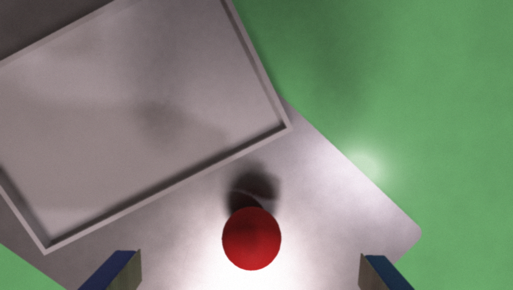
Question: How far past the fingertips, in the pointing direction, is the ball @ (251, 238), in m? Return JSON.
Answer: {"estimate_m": 0.031}

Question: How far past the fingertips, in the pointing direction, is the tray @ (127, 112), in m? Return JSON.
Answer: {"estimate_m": 0.067}

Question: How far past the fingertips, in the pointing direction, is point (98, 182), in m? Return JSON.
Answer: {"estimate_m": 0.065}

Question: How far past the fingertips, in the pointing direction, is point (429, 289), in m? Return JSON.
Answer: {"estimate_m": 0.077}

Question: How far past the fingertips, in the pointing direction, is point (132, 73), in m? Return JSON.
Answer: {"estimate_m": 0.067}

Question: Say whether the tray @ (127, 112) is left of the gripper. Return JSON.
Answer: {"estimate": true}

